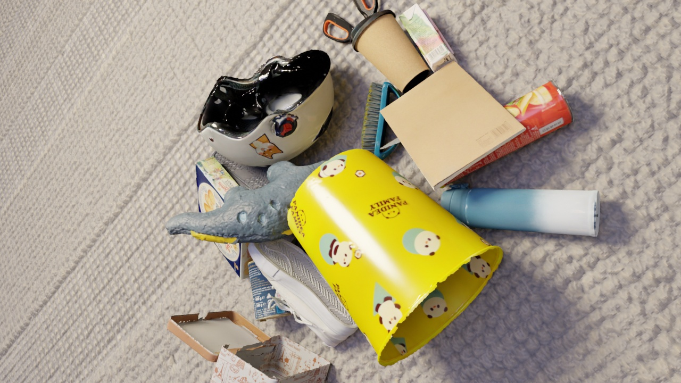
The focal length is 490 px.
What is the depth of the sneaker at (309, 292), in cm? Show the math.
Opposite edges: (267, 241), (340, 342)
True size parallel to the image plane ≈ 22.3 cm
Size in the image = sqrt((340 - 267)^2 + (342 - 241)^2) = 125 px
Distance = focal length * true size / size in the image = 490 * 22.3 / 125 = 87.4 cm
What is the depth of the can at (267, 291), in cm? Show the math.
Opposite edges: (252, 261), (261, 321)
True size parallel to the image plane ≈ 11.5 cm
Size in the image = sqrt((261 - 252)^2 + (321 - 261)^2) = 61 px
Distance = focal length * true size / size in the image = 490 * 11.5 / 61 = 92.4 cm
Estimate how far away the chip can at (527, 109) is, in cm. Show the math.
Opposite edges: (448, 183), (572, 120)
True size parallel to the image plane ≈ 20.9 cm
Size in the image = sqrt((572 - 448)^2 + (183 - 120)^2) = 139 px
Distance = focal length * true size / size in the image = 490 * 20.9 / 139 = 73.7 cm
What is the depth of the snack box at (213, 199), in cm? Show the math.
Opposite edges: (214, 157), (232, 268)
True size parallel to the image plane ≈ 22.4 cm
Size in the image = sqrt((232 - 214)^2 + (268 - 157)^2) = 112 px
Distance = focal length * true size / size in the image = 490 * 22.4 / 112 = 98.0 cm
